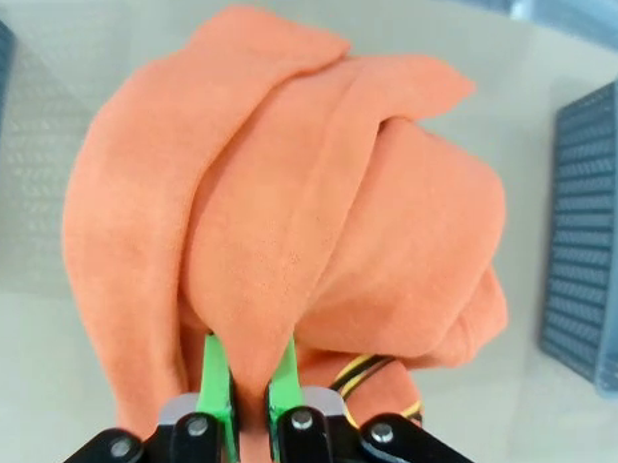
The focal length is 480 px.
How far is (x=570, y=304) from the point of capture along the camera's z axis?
438 mm

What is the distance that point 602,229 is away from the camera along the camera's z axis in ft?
1.287

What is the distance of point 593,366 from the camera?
379 mm

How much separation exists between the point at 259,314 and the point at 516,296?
17.26 inches

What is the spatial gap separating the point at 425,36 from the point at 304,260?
42.8cm

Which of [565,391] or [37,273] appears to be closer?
[37,273]

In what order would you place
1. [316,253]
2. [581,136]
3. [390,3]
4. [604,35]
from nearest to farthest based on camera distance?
[316,253], [581,136], [390,3], [604,35]

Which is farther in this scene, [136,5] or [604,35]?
[604,35]

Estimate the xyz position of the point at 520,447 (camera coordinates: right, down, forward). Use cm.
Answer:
(25.4, 25.3, 49.8)

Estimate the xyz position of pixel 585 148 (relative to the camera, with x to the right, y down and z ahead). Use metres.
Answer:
(0.278, -0.084, 0.428)

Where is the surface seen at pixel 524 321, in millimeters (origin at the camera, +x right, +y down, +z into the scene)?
(237, 97, 492)

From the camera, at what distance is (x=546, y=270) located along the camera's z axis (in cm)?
49.3

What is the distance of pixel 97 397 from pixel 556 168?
21.79 inches

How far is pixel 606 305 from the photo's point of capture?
0.372 meters

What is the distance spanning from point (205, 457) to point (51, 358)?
17.67 inches

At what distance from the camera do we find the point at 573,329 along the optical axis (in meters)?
0.426

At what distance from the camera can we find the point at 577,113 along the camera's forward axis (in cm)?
44.5

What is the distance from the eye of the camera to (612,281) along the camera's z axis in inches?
14.46

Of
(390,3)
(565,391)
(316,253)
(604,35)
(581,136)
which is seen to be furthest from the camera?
(604,35)

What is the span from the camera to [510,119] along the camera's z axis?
0.484m

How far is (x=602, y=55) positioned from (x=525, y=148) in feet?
0.597

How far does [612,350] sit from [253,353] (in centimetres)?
55.3

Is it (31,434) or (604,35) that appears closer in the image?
(31,434)
